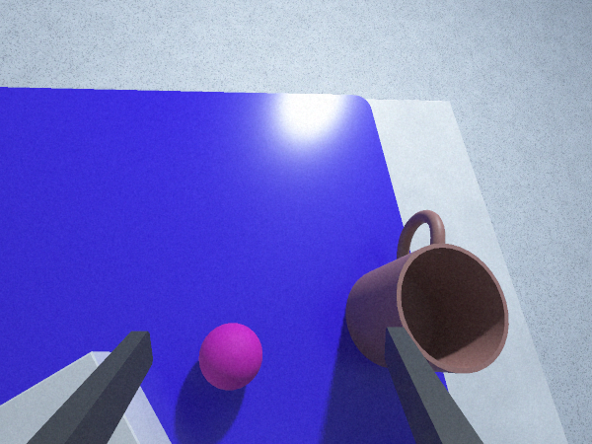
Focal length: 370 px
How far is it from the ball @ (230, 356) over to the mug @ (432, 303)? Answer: about 17.7 centimetres
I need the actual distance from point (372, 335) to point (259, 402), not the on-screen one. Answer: about 9.1 centimetres
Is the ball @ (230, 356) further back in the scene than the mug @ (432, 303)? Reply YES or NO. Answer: NO
